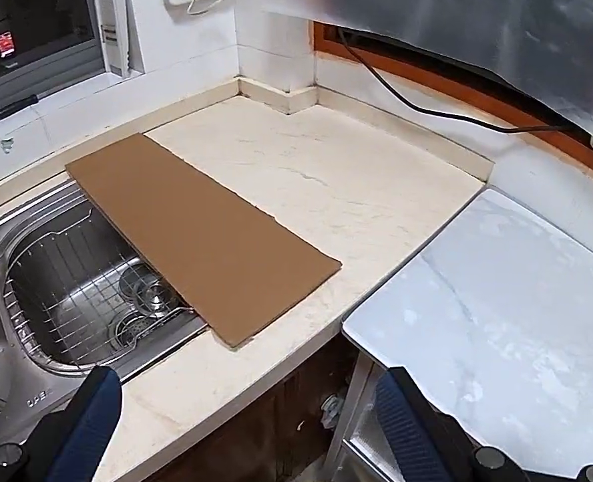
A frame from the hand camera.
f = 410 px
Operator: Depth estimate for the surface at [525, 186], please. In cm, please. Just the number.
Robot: 58.3
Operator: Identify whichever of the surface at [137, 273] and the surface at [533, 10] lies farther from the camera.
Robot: surface at [137, 273]
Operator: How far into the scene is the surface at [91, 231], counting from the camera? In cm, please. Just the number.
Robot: 60.7
